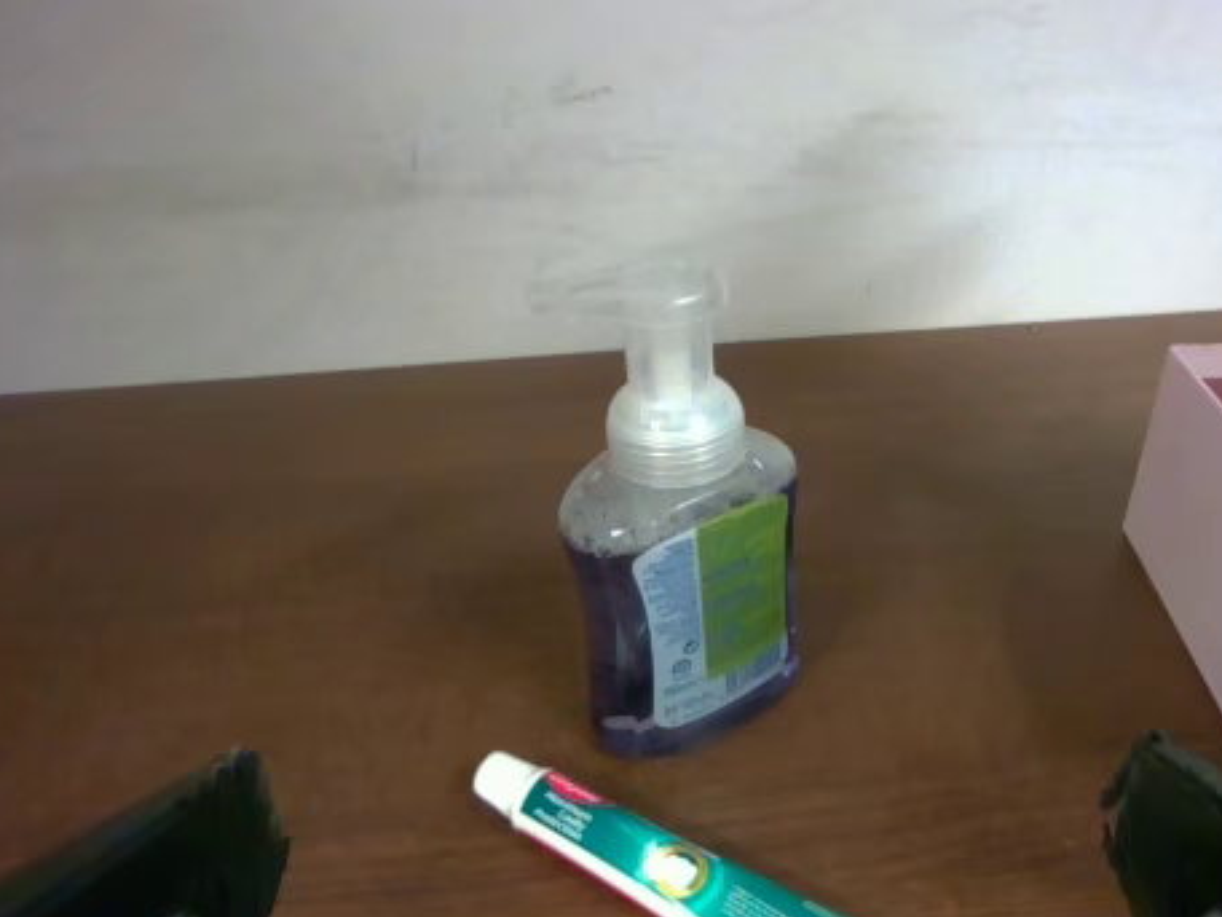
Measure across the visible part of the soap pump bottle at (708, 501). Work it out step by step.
Actual size ~ 7.2 cm
Edge pixels: (562, 520), (793, 491)
Size in pixels = sqrt((793 - 562)**2 + (520 - 491)**2) = 233 px
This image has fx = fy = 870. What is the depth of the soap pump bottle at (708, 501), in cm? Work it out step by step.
Distance = focal length * actual size / size in pixels = 870 * 7.2 / 233 = 26.9 cm
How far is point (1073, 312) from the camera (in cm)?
62.2
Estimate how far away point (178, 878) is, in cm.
7.7
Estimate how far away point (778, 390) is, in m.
0.552
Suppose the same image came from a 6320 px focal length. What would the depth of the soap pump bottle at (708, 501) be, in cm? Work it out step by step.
Distance = focal length * actual size / size in pixels = 6320 * 7.2 / 233 = 195.3 cm
